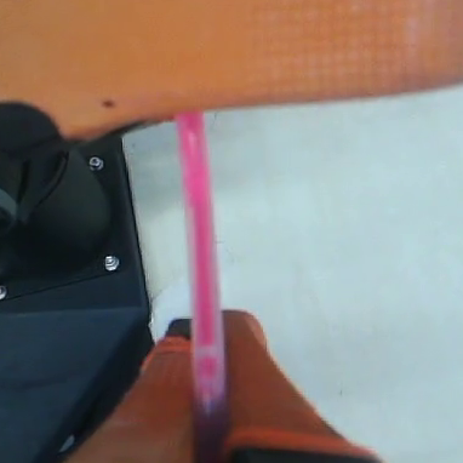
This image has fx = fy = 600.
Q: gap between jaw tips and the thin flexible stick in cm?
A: 2.9
